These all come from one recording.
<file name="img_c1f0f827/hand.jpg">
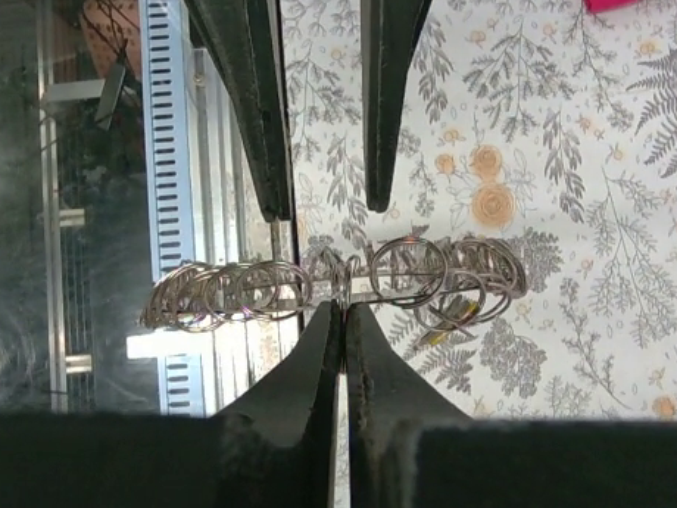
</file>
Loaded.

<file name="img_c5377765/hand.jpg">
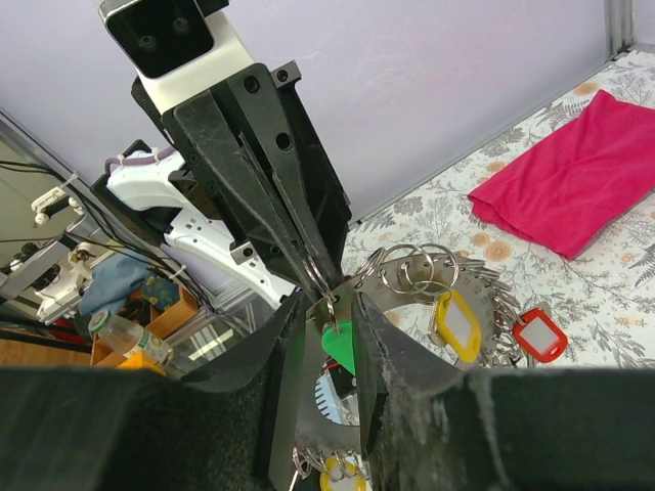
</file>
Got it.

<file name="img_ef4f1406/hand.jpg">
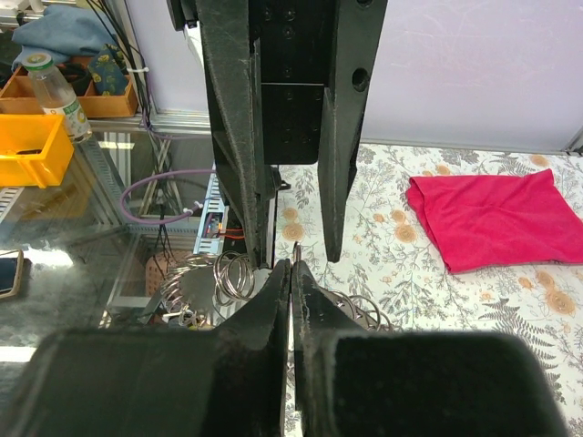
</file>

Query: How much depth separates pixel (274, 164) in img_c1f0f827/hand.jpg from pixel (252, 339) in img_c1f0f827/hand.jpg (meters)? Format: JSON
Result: {"estimate_m": 0.391}
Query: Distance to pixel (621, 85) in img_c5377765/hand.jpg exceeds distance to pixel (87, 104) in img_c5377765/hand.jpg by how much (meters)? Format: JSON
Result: {"estimate_m": 0.098}
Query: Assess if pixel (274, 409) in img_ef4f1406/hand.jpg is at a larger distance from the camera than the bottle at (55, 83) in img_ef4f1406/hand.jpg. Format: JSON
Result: {"estimate": false}
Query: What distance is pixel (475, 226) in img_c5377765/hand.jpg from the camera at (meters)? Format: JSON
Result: {"estimate_m": 0.672}
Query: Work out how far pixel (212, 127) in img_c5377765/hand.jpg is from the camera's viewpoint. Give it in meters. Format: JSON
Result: {"estimate_m": 0.196}
